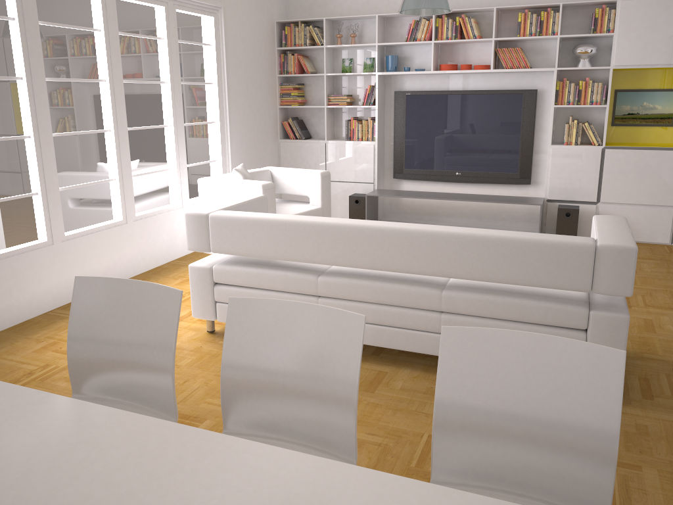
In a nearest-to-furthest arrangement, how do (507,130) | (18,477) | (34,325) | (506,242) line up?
(18,477) < (506,242) < (34,325) < (507,130)

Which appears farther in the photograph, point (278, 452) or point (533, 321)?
point (533, 321)

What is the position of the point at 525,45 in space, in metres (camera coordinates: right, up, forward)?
(2.11, 2.18, 6.52)

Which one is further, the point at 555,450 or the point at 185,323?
the point at 185,323

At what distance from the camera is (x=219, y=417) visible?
9.60 ft

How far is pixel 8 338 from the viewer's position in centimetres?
391

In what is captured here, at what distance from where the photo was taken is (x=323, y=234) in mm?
3395

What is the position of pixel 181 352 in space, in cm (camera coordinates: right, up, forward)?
(-98, -71, 368)

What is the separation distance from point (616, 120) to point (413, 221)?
8.36ft

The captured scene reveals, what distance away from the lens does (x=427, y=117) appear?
7028 millimetres

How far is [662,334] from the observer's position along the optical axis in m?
3.89

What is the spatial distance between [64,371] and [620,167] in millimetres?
5579

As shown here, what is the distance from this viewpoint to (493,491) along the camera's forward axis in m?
1.64

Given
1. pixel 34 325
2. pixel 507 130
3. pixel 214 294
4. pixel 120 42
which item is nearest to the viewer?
pixel 214 294

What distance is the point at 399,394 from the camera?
10.3ft

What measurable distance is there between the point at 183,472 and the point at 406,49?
6.45 metres

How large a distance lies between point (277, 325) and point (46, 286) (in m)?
3.20

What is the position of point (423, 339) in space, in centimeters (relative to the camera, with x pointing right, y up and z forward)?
(50, -57, 332)

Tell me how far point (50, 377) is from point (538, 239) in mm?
2826

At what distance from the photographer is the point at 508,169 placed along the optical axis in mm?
6814

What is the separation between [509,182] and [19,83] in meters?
5.10

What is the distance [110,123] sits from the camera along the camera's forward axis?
489cm

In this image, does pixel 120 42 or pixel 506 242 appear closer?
pixel 506 242
